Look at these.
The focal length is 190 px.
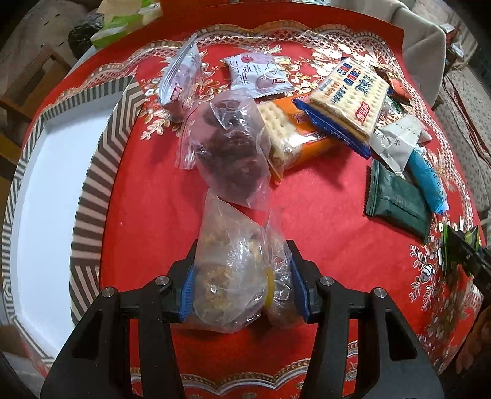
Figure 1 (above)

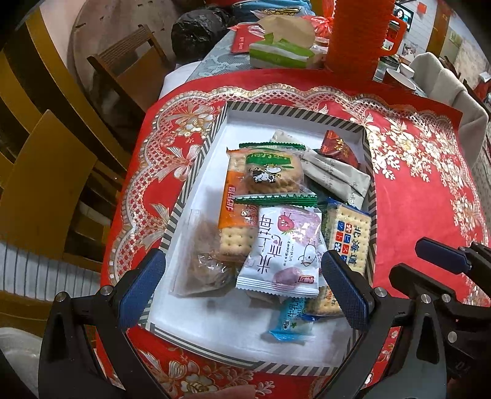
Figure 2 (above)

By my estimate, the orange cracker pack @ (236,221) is 7 in from the camera.
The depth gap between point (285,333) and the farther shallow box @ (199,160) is 3 in.
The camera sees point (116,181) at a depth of 23 in.
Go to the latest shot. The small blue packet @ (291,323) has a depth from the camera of 6 in.
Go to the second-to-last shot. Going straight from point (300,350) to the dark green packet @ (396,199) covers 6 in.
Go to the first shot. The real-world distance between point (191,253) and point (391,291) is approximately 7 in.
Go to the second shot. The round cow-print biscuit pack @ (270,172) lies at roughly 6 in from the camera.
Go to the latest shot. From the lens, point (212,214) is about 9 in away.
